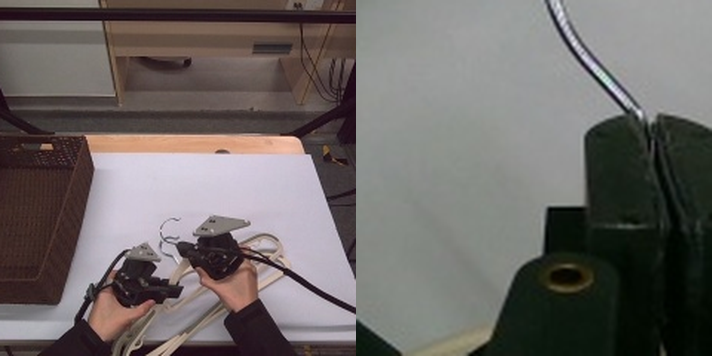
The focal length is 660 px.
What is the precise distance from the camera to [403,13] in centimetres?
29.6

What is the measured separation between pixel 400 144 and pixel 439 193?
0.03 m

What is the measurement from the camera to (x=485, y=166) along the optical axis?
0.25 metres

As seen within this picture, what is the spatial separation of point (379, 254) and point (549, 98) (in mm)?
85

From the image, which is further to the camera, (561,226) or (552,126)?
(552,126)

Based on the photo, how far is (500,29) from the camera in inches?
11.05

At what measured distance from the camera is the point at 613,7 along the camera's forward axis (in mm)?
276

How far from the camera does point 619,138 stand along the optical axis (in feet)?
0.32

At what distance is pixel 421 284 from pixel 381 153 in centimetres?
5.8

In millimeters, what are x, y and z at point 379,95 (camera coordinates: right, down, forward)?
(-62, -34, 273)

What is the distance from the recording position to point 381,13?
0.30 metres

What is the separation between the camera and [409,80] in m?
0.27

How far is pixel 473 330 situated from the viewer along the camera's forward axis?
0.20 m

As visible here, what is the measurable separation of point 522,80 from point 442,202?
0.06 m

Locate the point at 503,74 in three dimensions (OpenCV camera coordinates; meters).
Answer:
(-0.012, -0.042, 0.267)

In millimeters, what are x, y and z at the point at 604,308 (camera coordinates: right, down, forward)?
(7, 13, 66)

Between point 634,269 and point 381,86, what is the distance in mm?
216

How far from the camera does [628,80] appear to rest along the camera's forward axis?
0.26 metres

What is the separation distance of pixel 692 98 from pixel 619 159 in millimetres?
163
